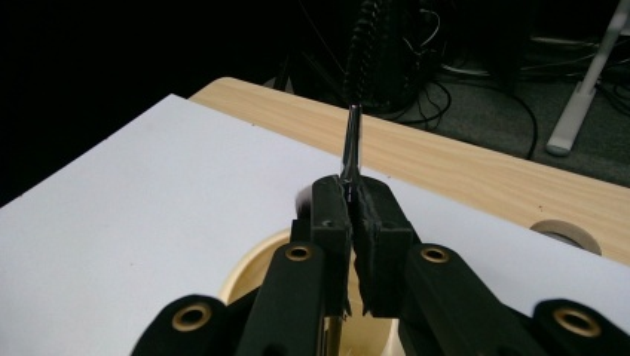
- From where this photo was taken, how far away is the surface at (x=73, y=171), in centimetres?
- Looks like 43.6 cm.
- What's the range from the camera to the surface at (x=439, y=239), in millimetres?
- Its depth is about 261 mm.
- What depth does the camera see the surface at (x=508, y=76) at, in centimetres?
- 129.8 cm.
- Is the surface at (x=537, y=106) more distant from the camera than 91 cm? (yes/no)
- yes
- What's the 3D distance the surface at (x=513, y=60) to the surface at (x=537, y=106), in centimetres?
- Just about 23.4 cm.
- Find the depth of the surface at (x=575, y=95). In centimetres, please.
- That's 124.8 cm.
